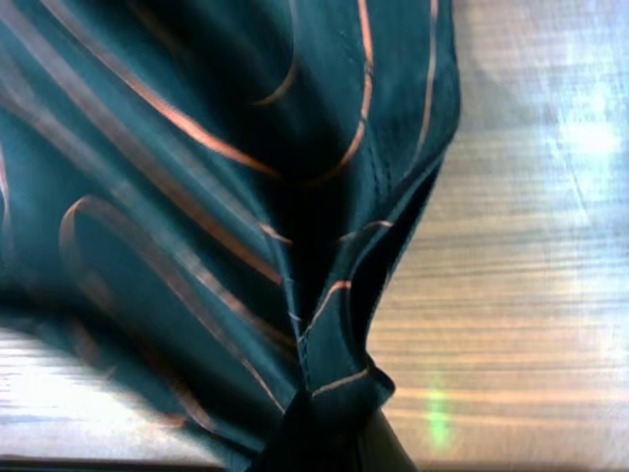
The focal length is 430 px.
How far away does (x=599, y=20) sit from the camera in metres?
0.074

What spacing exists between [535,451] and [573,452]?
0.061ft

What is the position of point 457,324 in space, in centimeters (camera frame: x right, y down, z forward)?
(5.0, 3.1, 14.5)

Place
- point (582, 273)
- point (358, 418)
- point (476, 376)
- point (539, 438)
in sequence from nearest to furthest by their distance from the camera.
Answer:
point (358, 418) → point (582, 273) → point (476, 376) → point (539, 438)

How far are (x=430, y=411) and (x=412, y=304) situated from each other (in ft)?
0.267

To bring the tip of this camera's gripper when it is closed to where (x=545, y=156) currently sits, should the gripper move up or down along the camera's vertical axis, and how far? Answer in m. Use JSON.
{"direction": "up", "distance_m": 0.053}

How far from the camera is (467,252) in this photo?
0.391 feet

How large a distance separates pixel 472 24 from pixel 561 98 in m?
0.025

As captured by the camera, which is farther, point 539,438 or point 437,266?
point 539,438

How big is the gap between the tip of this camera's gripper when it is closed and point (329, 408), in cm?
2.2

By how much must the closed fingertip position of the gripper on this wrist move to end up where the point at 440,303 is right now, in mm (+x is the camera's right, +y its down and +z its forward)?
(38, -12, 43)

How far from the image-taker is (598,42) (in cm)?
7.7

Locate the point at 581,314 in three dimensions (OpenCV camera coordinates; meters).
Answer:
(0.086, 0.025, 0.133)

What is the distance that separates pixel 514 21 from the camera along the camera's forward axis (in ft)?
0.249

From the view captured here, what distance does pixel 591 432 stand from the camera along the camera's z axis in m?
0.193

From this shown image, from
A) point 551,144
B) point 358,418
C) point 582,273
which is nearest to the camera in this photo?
point 358,418

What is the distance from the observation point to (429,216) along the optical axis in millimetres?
111

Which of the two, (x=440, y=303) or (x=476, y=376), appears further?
(x=476, y=376)

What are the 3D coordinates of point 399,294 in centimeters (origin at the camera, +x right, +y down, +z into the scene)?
(2.7, 1.9, 13.7)

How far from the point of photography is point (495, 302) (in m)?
0.134

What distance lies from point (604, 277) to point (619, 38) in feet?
0.236

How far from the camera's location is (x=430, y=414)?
0.196 m

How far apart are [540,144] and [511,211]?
20 mm

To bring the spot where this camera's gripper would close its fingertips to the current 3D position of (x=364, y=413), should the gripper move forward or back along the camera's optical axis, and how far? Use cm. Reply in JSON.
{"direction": "back", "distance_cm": 2.5}

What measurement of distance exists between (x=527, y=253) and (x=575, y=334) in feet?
0.158

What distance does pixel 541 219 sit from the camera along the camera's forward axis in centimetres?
10.8

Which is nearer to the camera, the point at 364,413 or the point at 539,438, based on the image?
the point at 364,413
